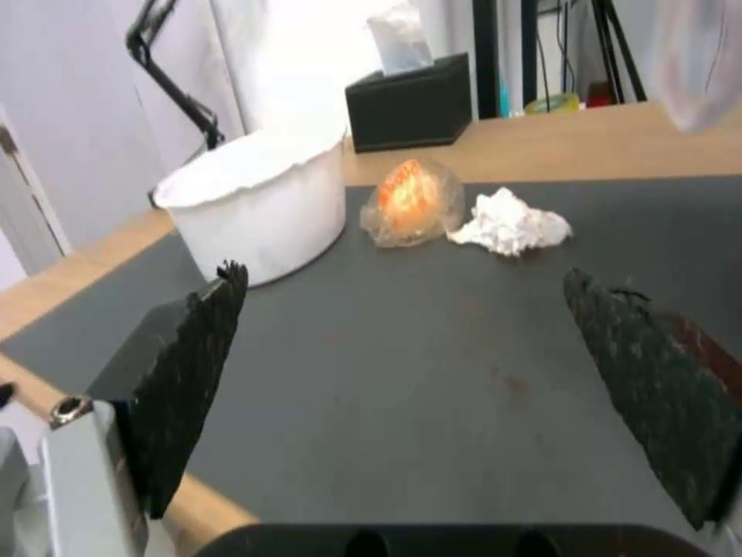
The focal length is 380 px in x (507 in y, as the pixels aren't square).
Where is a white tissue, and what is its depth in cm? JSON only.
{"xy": [506, 225], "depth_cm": 34.0}
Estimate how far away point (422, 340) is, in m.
0.29
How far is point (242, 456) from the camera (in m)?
0.25
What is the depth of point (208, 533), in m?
0.22
